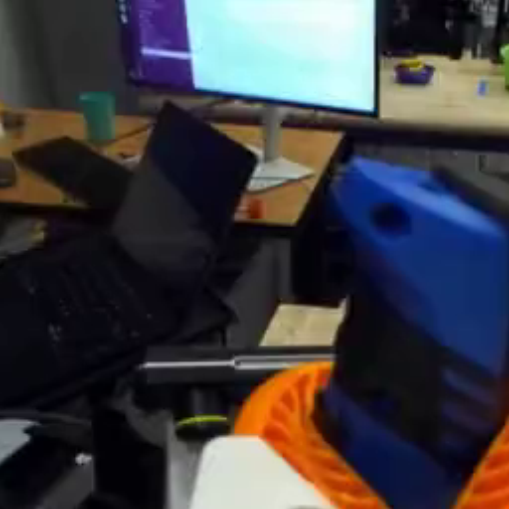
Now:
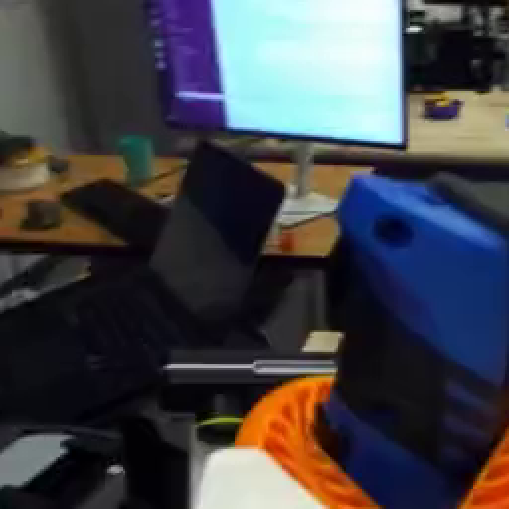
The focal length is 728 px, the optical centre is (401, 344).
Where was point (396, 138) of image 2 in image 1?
[368, 104]
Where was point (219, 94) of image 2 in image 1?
[186, 52]
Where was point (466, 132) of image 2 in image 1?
[438, 99]
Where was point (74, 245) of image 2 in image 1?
[31, 206]
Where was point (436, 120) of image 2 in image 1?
[407, 85]
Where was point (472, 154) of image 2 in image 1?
[443, 122]
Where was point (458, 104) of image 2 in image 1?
[430, 69]
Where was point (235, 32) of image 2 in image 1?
out of view
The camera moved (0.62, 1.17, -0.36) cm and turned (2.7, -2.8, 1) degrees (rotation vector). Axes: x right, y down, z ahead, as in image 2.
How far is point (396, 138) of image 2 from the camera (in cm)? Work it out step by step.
Match in image 1: (368, 104)
Lens distortion: small
Corrected for the turn = (368, 104) rotated by (-2.7, 2.8, -1) degrees = (400, 142)
Disparity in x = 400 - 396 = 4 px, too small to triangulate
Depth ≈ 162.3 cm
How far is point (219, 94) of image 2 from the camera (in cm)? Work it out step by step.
Match in image 1: (186, 52)
Lens distortion: small
Corrected for the turn = (186, 52) rotated by (-2.7, 2.8, -1) degrees = (223, 98)
Disparity in x = 223 - 219 = 4 px, too small to triangulate
Depth ≈ 179.4 cm
